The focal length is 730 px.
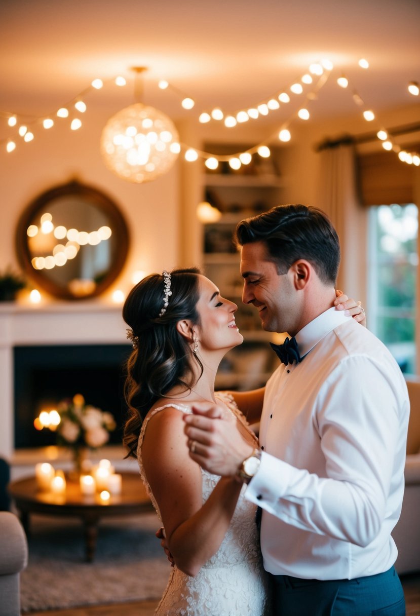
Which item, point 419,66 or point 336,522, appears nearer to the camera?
point 336,522

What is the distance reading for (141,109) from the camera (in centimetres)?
444

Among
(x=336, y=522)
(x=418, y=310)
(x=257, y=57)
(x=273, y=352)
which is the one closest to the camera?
(x=336, y=522)

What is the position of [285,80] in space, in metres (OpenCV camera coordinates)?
(0.51, -1.52, 4.91)

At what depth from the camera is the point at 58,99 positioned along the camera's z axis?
5.52m

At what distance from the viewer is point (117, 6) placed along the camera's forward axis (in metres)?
3.41

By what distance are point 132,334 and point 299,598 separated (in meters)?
0.85

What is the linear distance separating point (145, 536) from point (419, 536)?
181cm

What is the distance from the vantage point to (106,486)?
452 centimetres

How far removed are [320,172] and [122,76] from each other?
2168 mm

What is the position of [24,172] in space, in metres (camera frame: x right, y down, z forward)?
(-1.58, -1.16, 6.25)

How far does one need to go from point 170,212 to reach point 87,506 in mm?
3159

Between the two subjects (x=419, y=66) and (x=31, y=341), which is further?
(x=31, y=341)

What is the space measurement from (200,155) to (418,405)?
2813mm

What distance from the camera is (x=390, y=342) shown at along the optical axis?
6.21 m

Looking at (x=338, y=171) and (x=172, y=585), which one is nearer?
(x=172, y=585)

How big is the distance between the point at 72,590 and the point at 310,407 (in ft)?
9.14

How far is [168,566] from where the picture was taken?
4273 mm

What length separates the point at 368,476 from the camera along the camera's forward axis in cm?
145

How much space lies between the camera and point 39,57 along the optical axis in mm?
4309

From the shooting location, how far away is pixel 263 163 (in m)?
6.93

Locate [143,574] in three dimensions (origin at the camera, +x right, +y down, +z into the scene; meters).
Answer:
(-0.38, 1.52, 4.18)

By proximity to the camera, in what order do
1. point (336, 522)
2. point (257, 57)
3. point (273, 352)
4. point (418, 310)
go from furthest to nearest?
point (273, 352)
point (418, 310)
point (257, 57)
point (336, 522)
